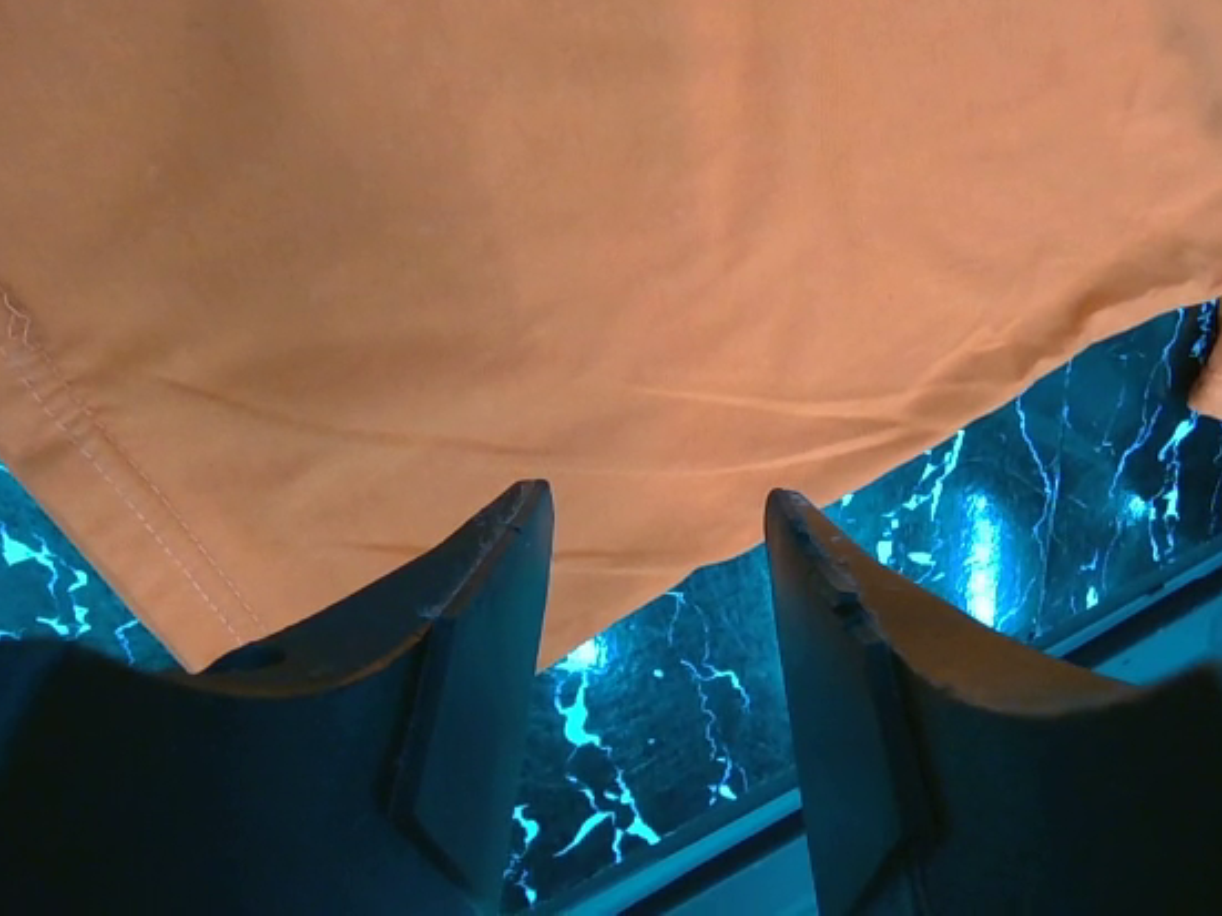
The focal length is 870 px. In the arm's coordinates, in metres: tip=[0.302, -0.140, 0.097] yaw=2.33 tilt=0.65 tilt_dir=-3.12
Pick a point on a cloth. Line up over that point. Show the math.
Cloth: pixel (402, 182)
Spot straight below the gripper: (510, 351)
Offset right in the picture ≈ -0.022 m
Offset up in the picture ≈ 0.043 m
Picture right, in the arm's axes = (cos(yaw), sin(yaw)) = (cos(2.33), sin(2.33)) = (-0.688, 0.725)
Picture up, in the arm's axes = (-sin(yaw), cos(yaw)) = (-0.725, -0.688)
Move = offset right × picture right + offset up × picture up = -0.022 × (-0.688, 0.725) + 0.043 × (-0.725, -0.688) = (-0.016, -0.046) m
Goal = tip + move = (0.302, -0.140) + (-0.016, -0.046) = (0.286, -0.186) m
Length of the move = √((-0.016)² + (-0.046)²) = 0.049 m
Lined up before the move (within 0.02 m)? 0.049 ≥ 0.02, so no
